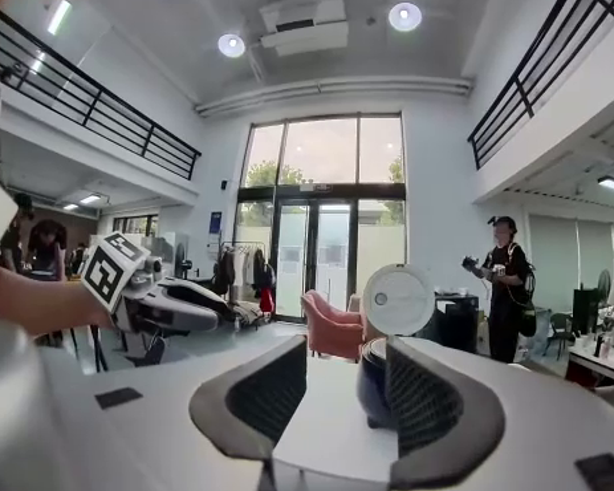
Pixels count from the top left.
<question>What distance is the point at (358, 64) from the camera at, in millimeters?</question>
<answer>Around 3325 millimeters.</answer>
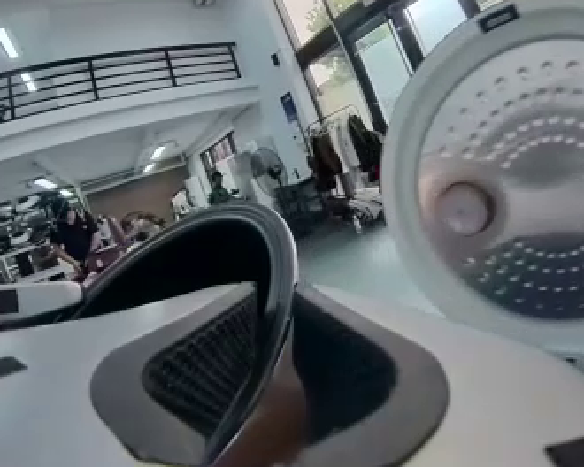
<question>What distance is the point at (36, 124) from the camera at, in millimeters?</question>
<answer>Around 2626 millimeters.</answer>
